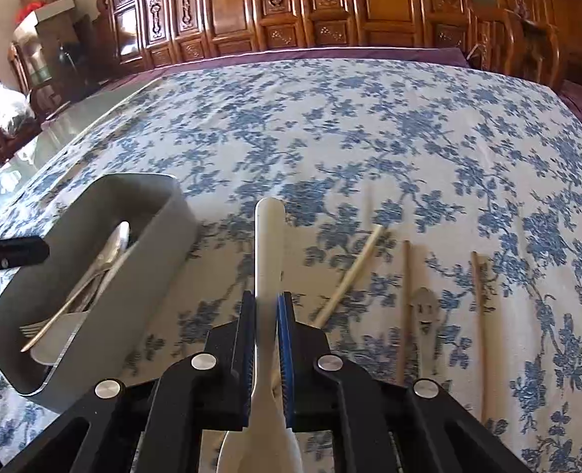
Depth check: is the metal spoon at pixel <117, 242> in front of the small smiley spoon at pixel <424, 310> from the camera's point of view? No
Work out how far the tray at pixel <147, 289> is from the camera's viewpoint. The tray at pixel <147, 289> sits about 20.5 centimetres away.
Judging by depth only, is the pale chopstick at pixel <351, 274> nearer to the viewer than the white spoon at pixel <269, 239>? No
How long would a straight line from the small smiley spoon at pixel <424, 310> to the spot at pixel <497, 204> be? Straight line: 13.8 centimetres.
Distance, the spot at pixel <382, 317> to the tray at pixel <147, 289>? Estimated: 16.4 centimetres.
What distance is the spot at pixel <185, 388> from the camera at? Estimated at 6.7 centimetres.
